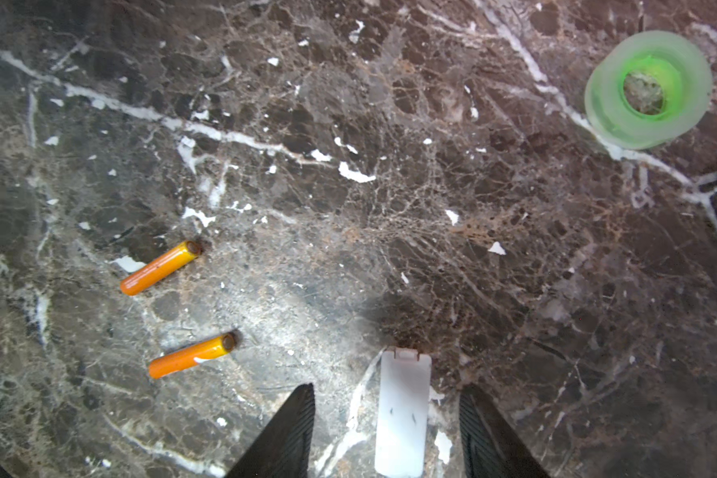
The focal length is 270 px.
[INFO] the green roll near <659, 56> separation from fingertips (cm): 20
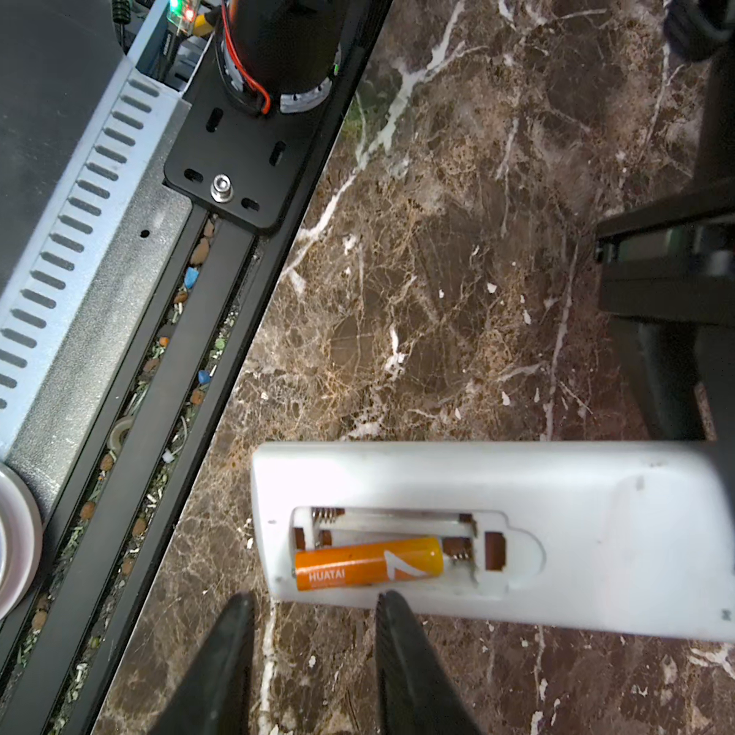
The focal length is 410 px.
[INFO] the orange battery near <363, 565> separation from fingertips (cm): 3
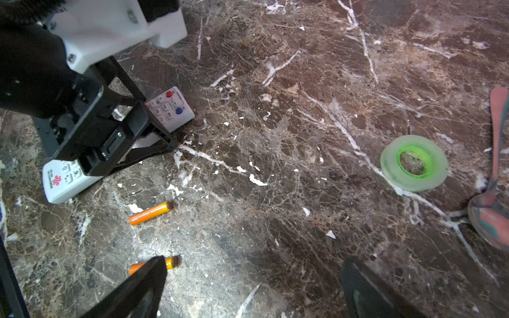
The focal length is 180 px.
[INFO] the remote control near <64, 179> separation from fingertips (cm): 24
